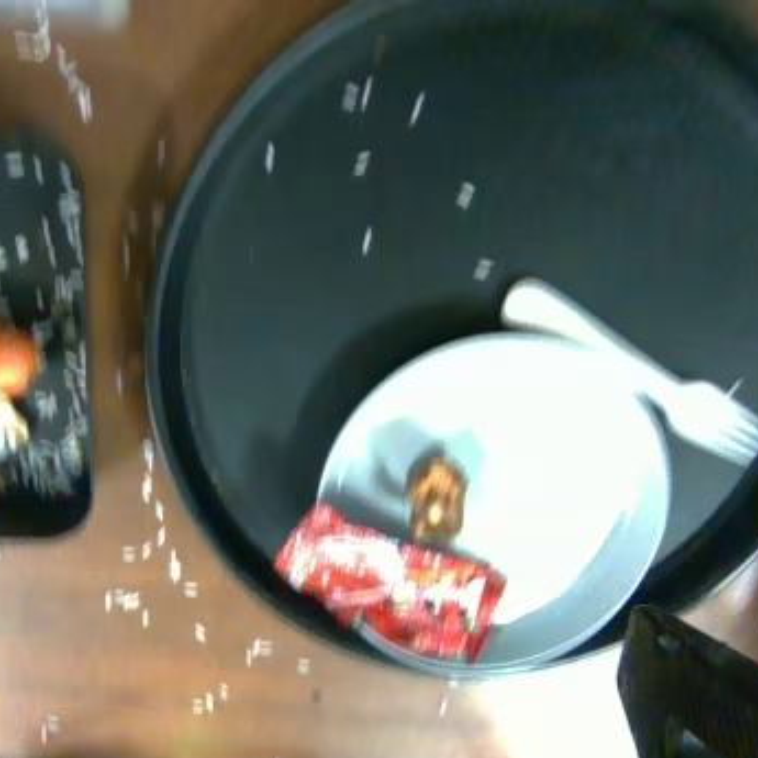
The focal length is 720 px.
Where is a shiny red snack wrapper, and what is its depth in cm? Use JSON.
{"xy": [407, 589], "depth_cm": 37.9}
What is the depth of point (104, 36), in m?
0.32
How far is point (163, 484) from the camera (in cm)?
37.9
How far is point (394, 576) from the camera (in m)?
0.37
